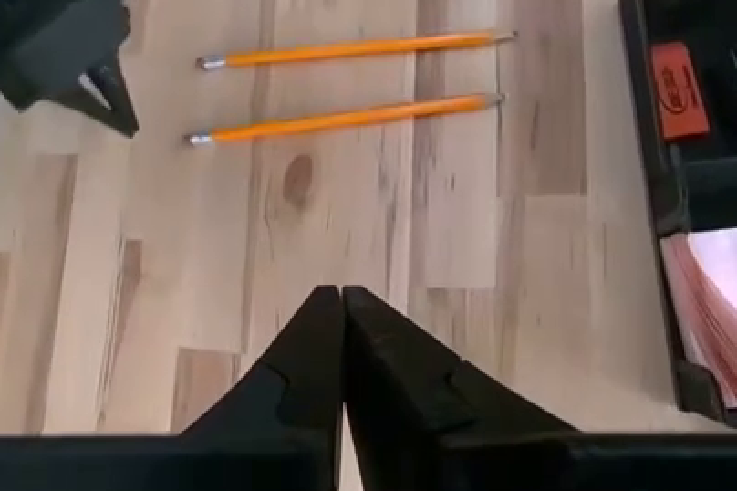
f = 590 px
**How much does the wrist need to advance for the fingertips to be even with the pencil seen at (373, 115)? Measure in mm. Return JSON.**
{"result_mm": 233}

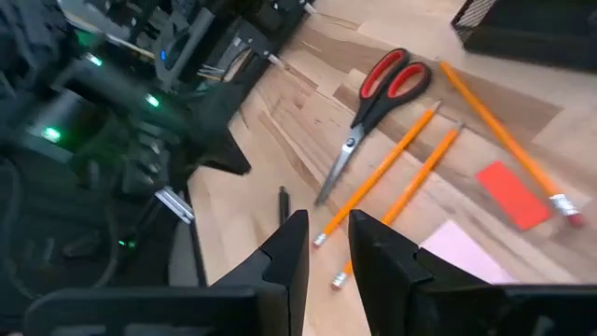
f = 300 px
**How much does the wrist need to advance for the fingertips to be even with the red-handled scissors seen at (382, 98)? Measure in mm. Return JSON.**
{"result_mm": 231}

